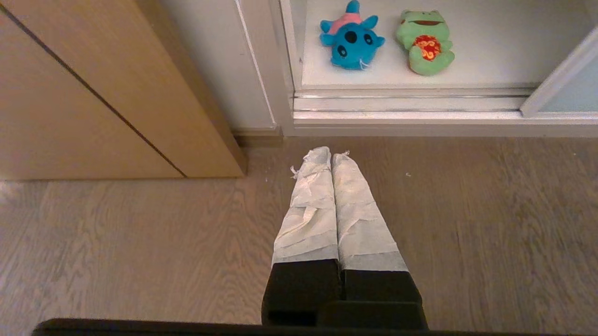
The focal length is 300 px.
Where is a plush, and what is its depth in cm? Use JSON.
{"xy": [347, 35], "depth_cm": 78.9}
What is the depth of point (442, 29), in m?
0.778
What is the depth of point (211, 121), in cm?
56.3
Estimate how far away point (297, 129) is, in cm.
84.2
